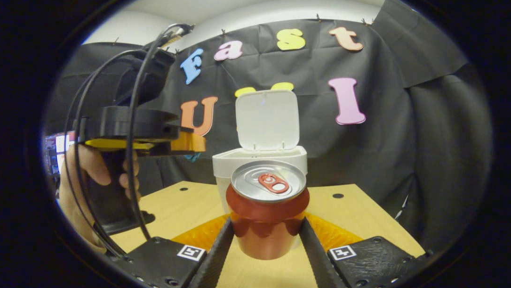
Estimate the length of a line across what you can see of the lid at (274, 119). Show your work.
True span ≈ 19.0 cm
Edge pixels: (236, 122), (298, 118)
Span in pixels = √((298 - 236)² + (122 - 118)²) = 62 px
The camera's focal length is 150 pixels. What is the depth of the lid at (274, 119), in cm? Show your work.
Distance from the camera = focal length · true span / span in pixels = 150 · 19.0 / 62 = 46.0 cm
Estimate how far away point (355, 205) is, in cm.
48.4
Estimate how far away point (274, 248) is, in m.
0.10
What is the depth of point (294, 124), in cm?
42.4
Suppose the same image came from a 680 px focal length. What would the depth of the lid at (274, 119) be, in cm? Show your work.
Distance from the camera = focal length · true span / span in pixels = 680 · 19.0 / 62 = 208.4 cm
